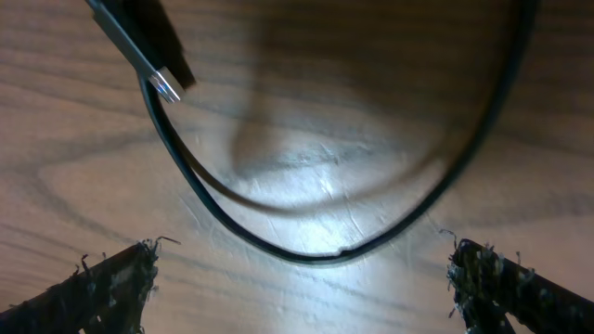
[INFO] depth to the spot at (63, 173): 15.3 cm
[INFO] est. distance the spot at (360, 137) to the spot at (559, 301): 7.7 cm
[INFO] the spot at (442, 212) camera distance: 12.7 cm
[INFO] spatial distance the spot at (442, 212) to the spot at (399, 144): 3.6 cm
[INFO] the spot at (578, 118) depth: 10.5 cm
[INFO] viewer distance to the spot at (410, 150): 12.0 cm
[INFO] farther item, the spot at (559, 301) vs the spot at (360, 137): The spot at (360, 137)
